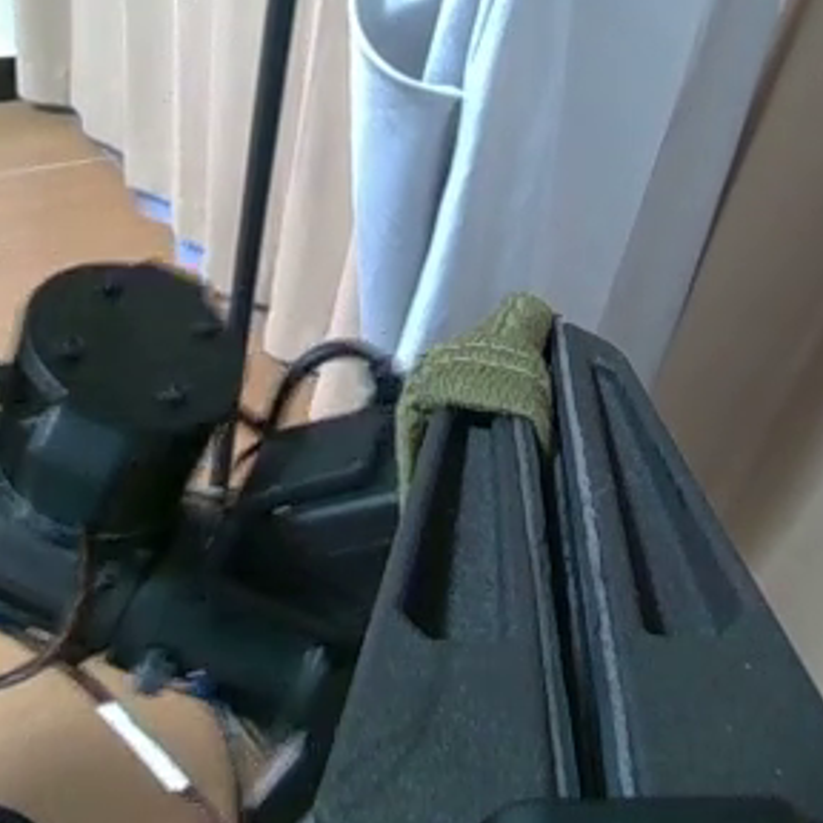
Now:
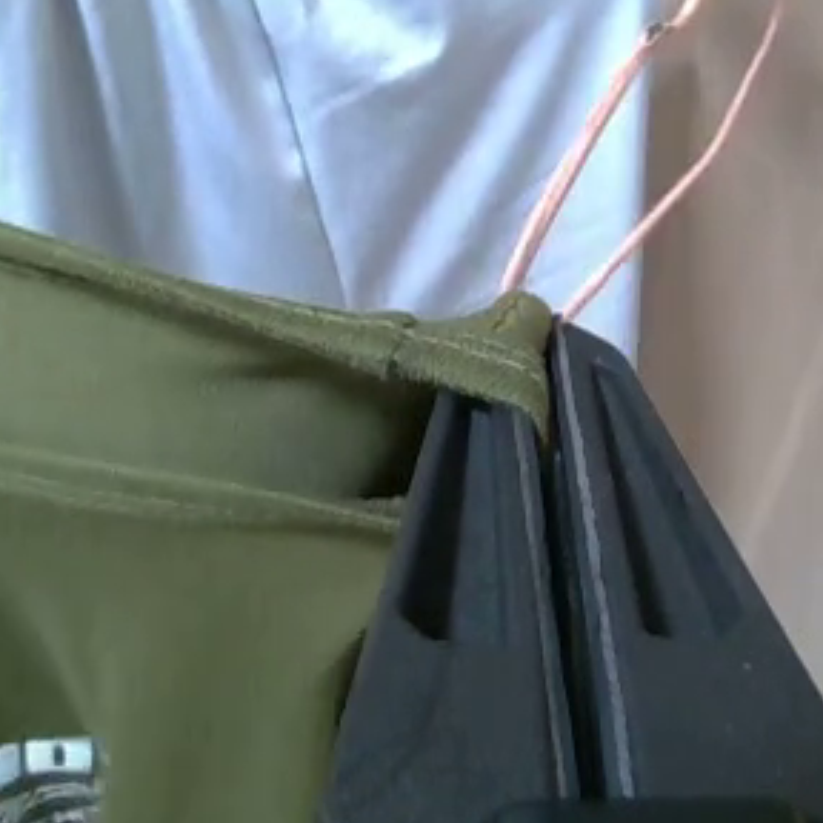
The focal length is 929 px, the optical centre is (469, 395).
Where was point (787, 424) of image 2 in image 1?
out of view
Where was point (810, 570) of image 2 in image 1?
out of view
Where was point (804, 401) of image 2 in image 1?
out of view
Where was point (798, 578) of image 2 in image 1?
out of view
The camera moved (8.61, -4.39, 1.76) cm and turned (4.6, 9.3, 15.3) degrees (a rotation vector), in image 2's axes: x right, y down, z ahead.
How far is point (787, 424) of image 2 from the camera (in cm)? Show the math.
Same point in image 1: out of view, so can't triangulate
Depth ~ 68.0 cm
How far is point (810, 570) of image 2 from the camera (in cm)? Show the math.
Same point in image 1: out of view, so can't triangulate
Depth ~ 71.7 cm
